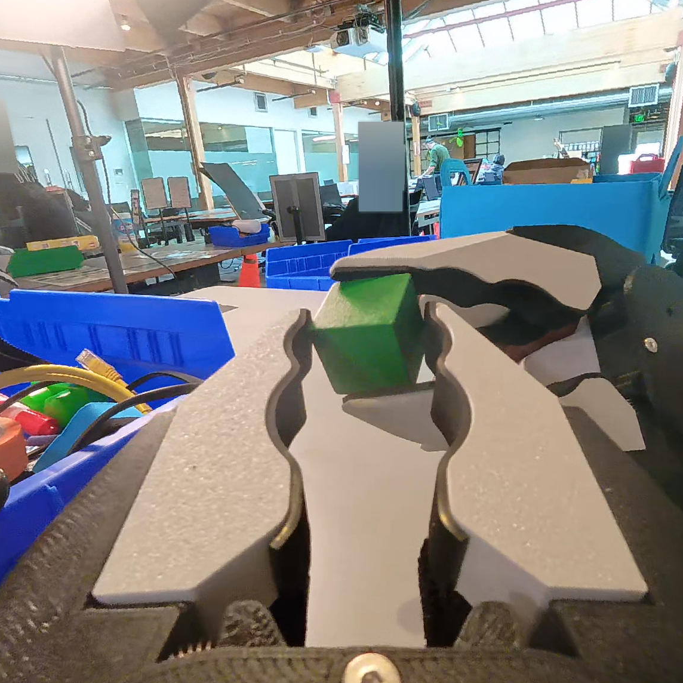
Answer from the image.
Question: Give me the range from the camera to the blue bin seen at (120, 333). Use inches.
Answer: 15.6

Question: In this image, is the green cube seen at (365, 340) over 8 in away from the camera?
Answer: No.

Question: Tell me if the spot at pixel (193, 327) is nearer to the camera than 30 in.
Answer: Yes.

